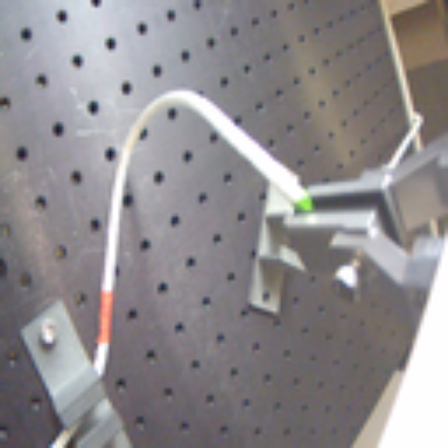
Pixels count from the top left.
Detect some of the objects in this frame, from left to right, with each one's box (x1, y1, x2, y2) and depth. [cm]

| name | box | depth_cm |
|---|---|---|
| gray metal bracket | [21, 301, 130, 448] | 17.4 |
| gray metal bracket | [248, 186, 304, 315] | 26.7 |

